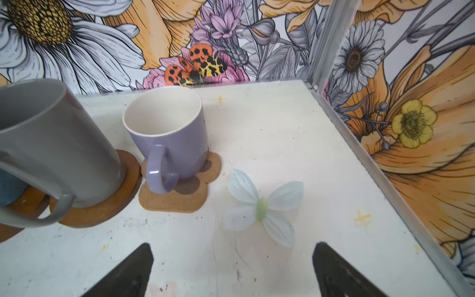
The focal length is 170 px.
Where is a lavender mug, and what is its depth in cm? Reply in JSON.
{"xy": [175, 143], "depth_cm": 17.1}
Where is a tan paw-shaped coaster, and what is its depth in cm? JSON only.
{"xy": [177, 197], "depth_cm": 21.8}
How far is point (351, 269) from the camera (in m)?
0.071
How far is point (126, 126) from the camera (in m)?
0.167
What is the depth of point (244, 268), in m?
0.176
